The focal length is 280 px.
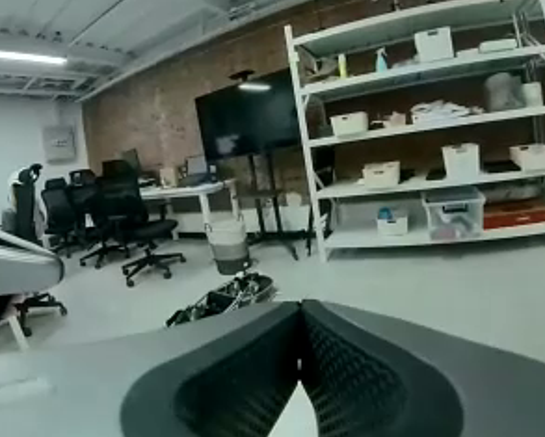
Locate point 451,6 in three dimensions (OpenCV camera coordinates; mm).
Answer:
(1247, -1443, 1368)

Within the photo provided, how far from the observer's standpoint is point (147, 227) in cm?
271.3

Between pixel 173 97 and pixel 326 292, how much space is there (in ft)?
10.20

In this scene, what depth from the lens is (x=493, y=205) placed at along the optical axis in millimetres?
1945

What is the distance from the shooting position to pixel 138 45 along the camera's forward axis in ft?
11.58

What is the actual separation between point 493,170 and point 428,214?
23.81 inches

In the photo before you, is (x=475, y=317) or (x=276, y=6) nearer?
(x=475, y=317)

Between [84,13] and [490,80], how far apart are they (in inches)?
161.02

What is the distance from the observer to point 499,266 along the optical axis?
159.0cm

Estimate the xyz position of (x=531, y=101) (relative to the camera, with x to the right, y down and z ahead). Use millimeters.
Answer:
(1865, -764, 1416)

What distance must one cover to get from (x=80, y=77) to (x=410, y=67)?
4.94 m

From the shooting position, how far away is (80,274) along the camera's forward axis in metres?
2.98

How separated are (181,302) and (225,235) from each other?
65.0 centimetres

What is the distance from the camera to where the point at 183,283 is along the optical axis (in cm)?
250.1

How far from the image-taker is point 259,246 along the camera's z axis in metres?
3.08

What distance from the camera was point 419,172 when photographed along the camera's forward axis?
2197mm

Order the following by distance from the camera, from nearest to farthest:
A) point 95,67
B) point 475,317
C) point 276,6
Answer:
point 475,317, point 276,6, point 95,67

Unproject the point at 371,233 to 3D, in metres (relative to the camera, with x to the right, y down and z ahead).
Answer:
(0.843, 0.145, 2.350)

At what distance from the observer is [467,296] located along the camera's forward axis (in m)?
1.45

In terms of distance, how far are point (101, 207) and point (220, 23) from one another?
251.0 cm

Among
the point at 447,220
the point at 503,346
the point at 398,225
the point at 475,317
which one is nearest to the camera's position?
the point at 503,346

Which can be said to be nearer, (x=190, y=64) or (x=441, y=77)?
(x=441, y=77)
